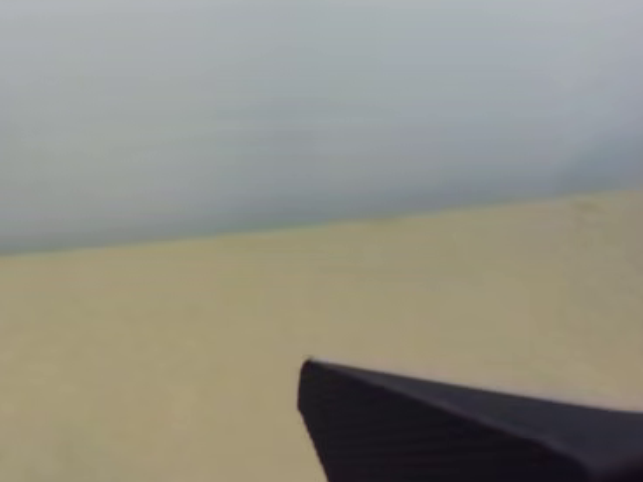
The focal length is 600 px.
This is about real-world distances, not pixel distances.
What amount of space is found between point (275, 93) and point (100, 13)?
19.7 centimetres

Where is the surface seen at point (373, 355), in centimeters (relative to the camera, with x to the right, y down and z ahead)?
(3.3, 6.8, 36.2)

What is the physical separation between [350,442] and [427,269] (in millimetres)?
381

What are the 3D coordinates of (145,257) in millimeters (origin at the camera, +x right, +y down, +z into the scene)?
(-144, 14, 483)

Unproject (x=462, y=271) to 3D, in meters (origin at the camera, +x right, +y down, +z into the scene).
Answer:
(0.113, 0.024, 0.472)

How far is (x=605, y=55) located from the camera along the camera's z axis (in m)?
0.868

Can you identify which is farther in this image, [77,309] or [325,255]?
[325,255]

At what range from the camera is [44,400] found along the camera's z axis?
1.048 ft

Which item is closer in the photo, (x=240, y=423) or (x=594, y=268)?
(x=240, y=423)

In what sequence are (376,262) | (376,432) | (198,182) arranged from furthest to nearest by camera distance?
(198,182) → (376,262) → (376,432)

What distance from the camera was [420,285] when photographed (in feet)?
1.460

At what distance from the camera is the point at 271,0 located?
57.8 cm

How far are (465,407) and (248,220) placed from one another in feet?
1.884

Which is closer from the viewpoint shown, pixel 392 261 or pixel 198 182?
pixel 392 261

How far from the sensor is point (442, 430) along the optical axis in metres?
0.075

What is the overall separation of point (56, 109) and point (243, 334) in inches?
11.65

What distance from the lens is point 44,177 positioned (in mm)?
525

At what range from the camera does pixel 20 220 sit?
1.728 ft

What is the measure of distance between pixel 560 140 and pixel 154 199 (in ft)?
2.014

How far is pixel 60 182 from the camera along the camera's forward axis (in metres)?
0.535

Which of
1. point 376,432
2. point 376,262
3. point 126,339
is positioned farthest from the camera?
point 376,262

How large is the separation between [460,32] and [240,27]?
294 millimetres

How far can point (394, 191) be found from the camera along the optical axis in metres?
0.731
